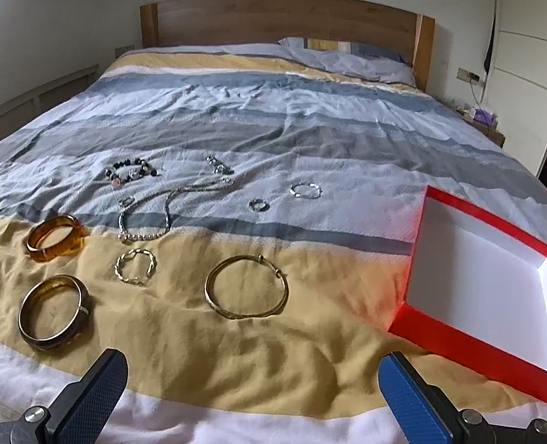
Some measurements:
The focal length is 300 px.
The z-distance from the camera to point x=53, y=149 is 49.3 cm.
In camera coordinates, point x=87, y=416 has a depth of 5.9 cm.
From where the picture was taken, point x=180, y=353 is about 17.7 cm away.
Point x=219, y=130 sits 53.1 cm from the camera.
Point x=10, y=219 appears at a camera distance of 28.9 cm.
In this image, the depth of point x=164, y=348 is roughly 17.7 cm.
